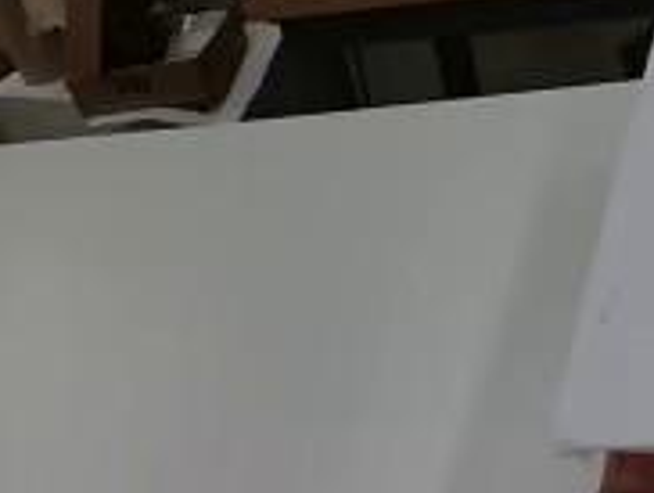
1. The point at (x=461, y=30) is how far from the camera in centimetres? A rough figure will do.
115 cm.
2. Is the point at (x=289, y=41) nearer the camera than the point at (x=30, y=372), or is it the reverse?
The point at (x=30, y=372).
3. The point at (x=450, y=149): more than 30 cm from the lens or not? Return a boolean.
True
4. Estimate the distance from the camera to the point at (x=343, y=102). Answer in centimetres. A rough figure will do.
128 cm.
5. Distance of the point at (x=185, y=95) from the lens in centimetres? A rough figure will do.
150 cm.
6. How far away from the viewer does the point at (x=246, y=203) sit in centimetres? A rough figure will do.
58 cm.
